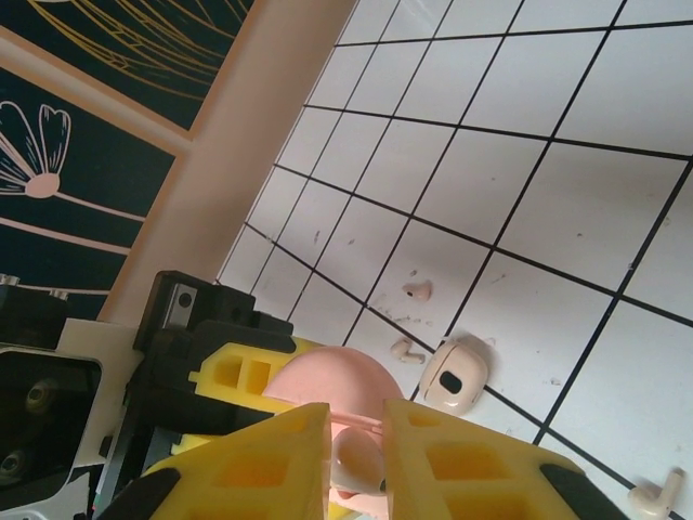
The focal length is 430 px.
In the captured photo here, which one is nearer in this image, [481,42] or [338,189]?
[481,42]

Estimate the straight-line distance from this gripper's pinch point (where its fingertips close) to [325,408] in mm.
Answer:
12

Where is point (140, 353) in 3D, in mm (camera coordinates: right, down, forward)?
(-83, 36, 172)

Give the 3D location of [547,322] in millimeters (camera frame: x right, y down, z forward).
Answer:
(144, 41, 305)

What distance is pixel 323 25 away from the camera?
0.70 meters

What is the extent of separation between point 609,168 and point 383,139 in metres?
0.25

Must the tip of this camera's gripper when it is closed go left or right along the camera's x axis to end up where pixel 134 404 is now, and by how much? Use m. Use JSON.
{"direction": "left", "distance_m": 0.079}

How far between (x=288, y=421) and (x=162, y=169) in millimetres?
643

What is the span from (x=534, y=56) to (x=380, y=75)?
0.21 meters

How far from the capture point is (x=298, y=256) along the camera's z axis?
0.54 meters

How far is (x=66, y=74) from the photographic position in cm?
53.7

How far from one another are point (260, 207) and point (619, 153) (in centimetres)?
46.8

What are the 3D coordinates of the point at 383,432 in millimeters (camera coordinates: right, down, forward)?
(8, 34, 86)

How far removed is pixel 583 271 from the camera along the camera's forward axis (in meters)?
0.30

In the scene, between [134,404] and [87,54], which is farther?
[87,54]

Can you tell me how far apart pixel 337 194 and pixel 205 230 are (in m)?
0.29

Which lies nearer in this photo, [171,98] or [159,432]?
[159,432]

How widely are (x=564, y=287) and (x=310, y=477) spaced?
0.29 meters

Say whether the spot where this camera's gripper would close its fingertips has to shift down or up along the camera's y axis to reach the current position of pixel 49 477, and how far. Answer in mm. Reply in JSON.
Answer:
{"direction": "down", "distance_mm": 33}

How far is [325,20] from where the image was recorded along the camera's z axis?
700mm

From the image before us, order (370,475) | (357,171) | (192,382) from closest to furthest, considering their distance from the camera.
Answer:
(370,475), (192,382), (357,171)

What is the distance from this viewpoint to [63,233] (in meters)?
0.59

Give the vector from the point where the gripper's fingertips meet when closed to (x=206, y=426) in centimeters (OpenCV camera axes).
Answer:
(-5.3, 2.5, 6.3)

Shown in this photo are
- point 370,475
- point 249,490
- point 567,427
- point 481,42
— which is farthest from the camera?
point 481,42

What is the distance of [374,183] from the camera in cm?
48.2

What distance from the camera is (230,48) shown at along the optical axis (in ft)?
2.08

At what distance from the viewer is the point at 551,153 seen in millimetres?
344
